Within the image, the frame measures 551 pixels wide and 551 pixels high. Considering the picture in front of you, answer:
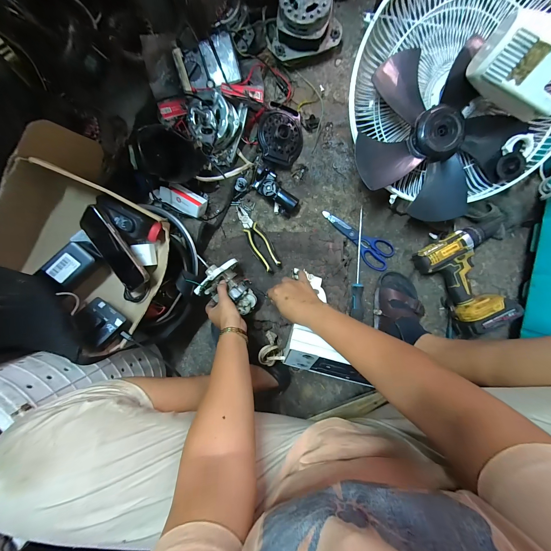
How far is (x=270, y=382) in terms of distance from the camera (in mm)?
530

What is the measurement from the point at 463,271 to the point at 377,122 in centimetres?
38.0

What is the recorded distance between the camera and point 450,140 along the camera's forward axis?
466 millimetres

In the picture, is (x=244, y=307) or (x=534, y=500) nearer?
(x=534, y=500)

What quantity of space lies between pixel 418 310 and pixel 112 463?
0.605 metres

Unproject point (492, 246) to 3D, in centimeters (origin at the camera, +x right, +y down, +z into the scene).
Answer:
(52.6, -7.0, 57.7)

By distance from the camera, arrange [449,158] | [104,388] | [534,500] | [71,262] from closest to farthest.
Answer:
[534,500] < [104,388] < [71,262] < [449,158]

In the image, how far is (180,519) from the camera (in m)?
0.212

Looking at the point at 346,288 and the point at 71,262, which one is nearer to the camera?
the point at 71,262

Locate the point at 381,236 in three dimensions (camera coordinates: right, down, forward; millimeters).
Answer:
(269, -99, 603)

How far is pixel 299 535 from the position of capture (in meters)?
0.170

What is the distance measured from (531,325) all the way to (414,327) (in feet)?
0.738

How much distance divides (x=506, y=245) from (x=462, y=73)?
39.0 cm

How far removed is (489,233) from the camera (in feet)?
1.768

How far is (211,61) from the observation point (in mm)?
547

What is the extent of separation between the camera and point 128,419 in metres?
0.290

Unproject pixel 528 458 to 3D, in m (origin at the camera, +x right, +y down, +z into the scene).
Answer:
(0.183, 0.132, 0.171)

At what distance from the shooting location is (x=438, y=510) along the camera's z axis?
0.172 metres

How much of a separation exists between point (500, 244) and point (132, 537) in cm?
84.7

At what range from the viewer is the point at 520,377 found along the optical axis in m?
0.315

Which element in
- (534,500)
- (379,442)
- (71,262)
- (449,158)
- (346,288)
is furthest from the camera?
(346,288)

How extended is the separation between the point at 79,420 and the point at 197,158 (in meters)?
0.544

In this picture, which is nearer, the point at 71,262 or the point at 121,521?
the point at 121,521
